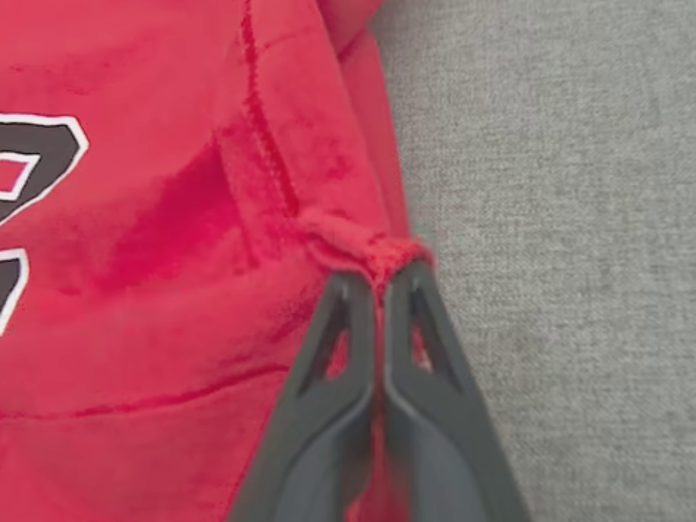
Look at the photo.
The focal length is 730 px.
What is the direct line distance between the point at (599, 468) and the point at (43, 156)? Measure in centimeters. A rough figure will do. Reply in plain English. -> My estimate is 16 centimeters.
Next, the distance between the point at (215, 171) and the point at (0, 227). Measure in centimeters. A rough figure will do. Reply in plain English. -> Roughly 7 centimeters in a straight line.
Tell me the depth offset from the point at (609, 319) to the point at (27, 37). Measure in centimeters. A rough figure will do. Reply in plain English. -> About 9 centimeters further away.
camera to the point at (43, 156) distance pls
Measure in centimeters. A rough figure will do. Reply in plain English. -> It's roughly 20 centimeters from the lens.
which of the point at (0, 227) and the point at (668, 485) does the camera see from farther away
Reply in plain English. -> That would be the point at (0, 227).
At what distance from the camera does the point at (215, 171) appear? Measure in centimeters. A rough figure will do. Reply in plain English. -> It's roughly 17 centimeters from the lens.
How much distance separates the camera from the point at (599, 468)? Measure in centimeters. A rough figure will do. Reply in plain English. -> The camera is 13 centimeters from the point at (599, 468).
